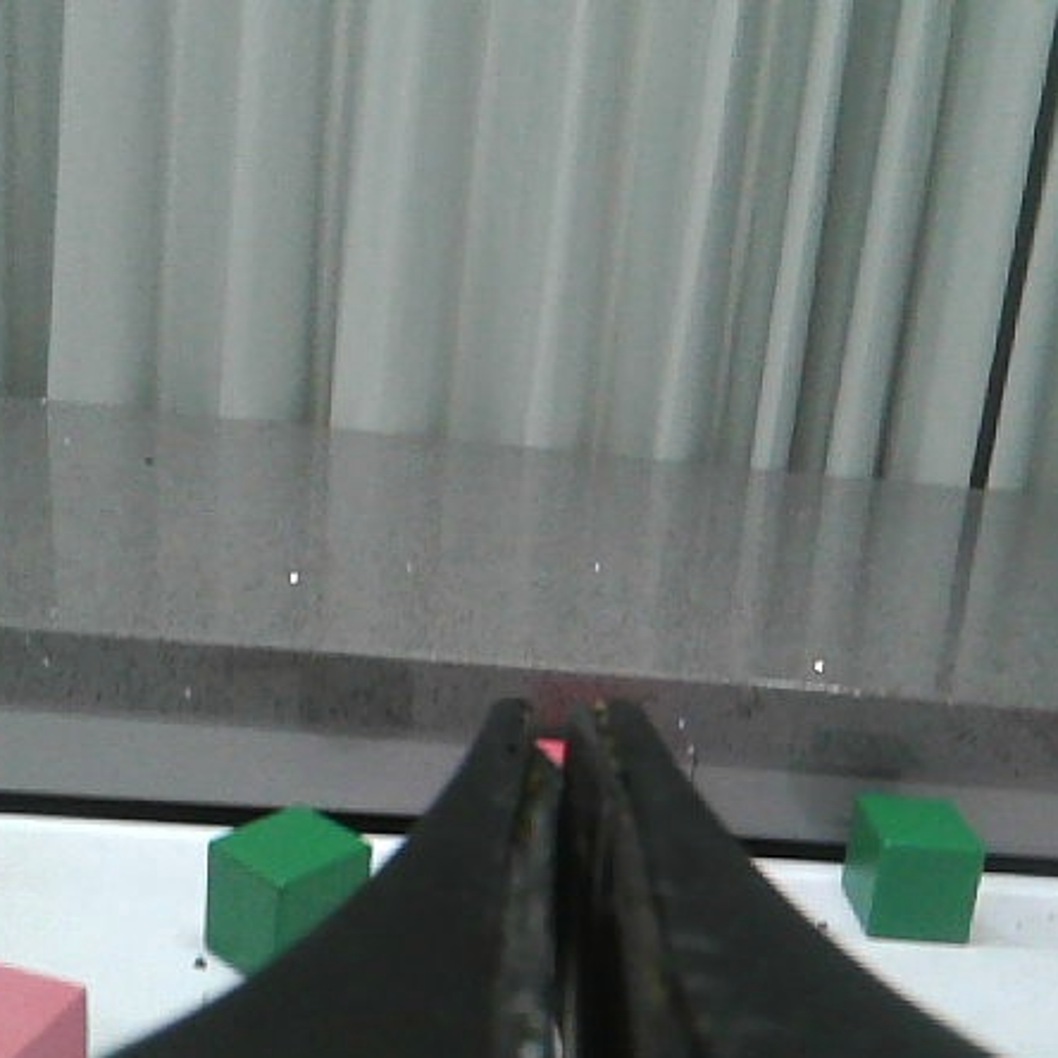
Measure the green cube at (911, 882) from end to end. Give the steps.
True size ~ 6.5 cm
Edge pixels: (907, 938), (919, 798)
Size in the image = sqrt((919 - 907)**2 + (938 - 798)**2) = 141 px
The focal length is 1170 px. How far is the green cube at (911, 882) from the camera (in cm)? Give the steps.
Depth = focal length * true size / size in the image = 1170 * 6.5 / 141 = 53.9 cm
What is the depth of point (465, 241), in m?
1.176
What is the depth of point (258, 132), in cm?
110.4
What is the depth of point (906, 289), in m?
1.203
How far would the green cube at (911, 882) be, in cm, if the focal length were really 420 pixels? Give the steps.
Depth = focal length * true size / size in the image = 420 * 6.5 / 141 = 19.4 cm
